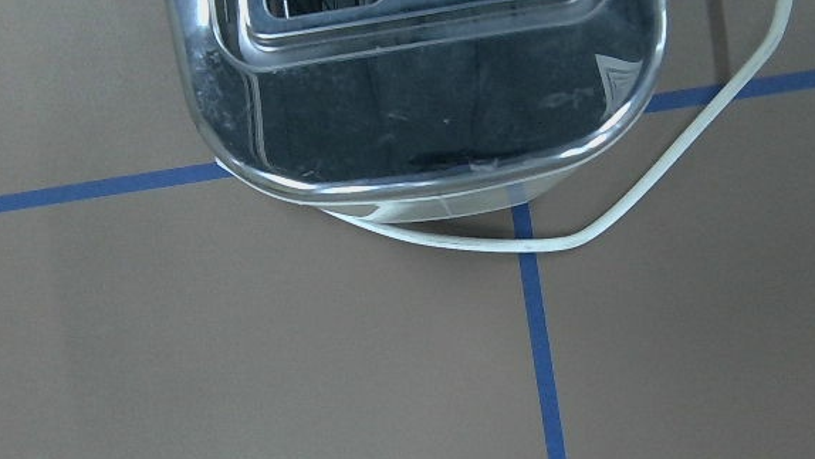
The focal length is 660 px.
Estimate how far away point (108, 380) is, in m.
0.393
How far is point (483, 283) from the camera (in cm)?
37.7
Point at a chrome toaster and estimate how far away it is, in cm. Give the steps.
Location: (411, 36)
Endpoints: (182, 73), (658, 73)
Span in pixels = 658 − 182 = 476 px
Physical span ≈ 14.4 cm
Depth = focal length × physical span / span in pixels = 660 × 14.4 / 476 = 20.0 cm
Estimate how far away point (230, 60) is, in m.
0.201
